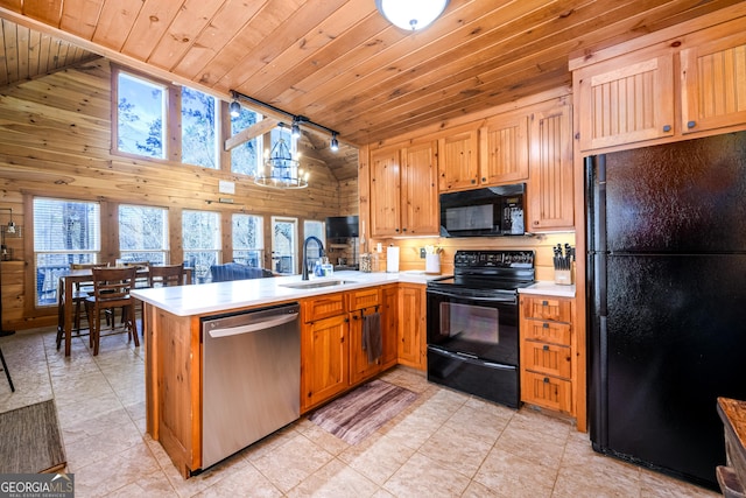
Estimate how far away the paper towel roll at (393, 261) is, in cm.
364.1
